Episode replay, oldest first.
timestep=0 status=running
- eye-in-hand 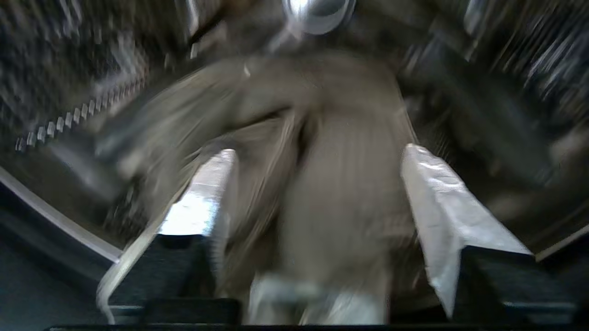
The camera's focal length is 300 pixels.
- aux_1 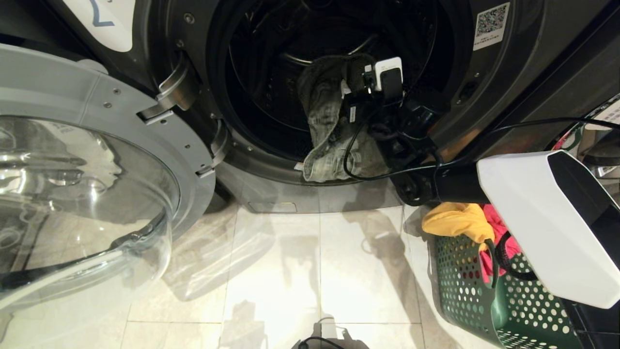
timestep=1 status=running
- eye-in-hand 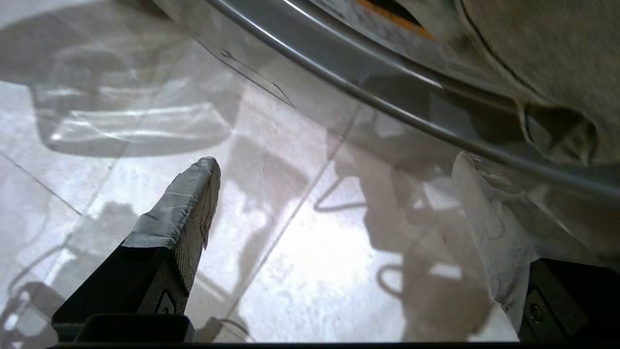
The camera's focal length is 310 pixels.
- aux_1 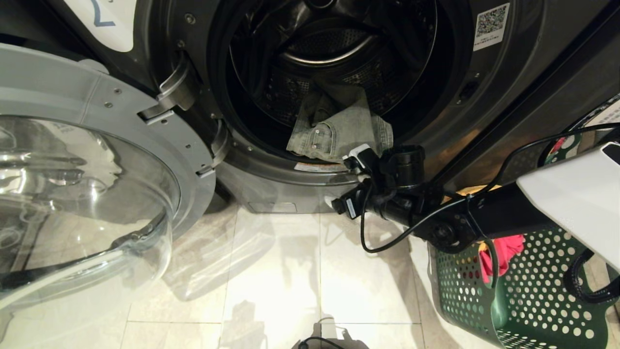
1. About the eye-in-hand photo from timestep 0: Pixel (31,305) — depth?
Roughly 7.6 in.
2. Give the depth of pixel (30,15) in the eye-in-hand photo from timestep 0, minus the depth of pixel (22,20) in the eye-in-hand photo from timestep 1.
-14.4 in.
